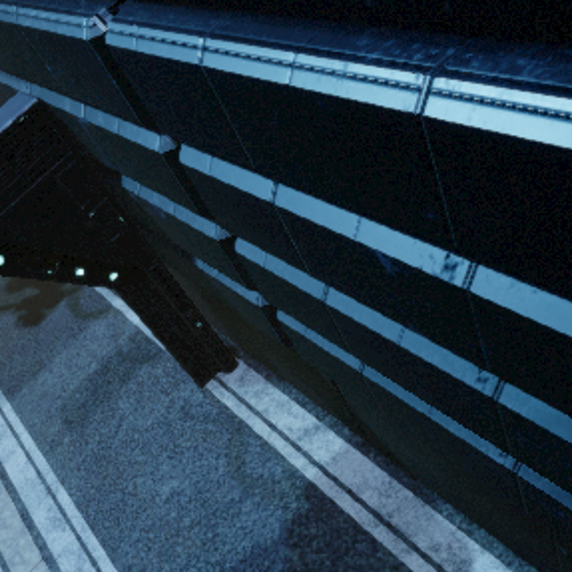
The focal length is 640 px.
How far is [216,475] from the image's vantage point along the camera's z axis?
8.87m

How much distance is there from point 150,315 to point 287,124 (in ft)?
20.6

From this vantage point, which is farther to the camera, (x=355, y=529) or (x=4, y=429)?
(x=4, y=429)

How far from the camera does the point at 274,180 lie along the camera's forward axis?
409 cm

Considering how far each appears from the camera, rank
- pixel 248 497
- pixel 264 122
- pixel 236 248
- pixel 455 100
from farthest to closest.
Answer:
1. pixel 248 497
2. pixel 236 248
3. pixel 264 122
4. pixel 455 100

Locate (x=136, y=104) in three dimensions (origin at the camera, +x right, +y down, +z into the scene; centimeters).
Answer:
(-111, -128, 484)

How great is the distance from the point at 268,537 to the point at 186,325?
10.8 ft

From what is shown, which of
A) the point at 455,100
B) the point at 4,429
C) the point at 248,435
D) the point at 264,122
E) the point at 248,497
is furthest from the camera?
the point at 4,429

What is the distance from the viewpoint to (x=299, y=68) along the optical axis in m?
2.90

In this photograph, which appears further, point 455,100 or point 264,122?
point 264,122

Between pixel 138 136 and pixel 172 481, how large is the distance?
5.56 m

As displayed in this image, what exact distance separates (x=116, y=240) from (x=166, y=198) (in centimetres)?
197

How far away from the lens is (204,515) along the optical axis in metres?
8.49

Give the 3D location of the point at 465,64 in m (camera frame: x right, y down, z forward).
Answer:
(0.59, -0.72, 2.35)

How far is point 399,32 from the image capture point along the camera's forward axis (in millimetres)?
2672

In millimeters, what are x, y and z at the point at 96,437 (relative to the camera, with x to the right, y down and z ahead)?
(-3223, 2594, 10332)

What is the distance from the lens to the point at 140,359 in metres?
11.2

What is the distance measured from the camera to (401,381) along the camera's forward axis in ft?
15.4

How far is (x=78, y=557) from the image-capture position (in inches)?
346

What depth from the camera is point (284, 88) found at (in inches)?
119

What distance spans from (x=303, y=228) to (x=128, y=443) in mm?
7155

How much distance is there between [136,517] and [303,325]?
16.1 ft

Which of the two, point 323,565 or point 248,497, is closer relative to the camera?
point 323,565
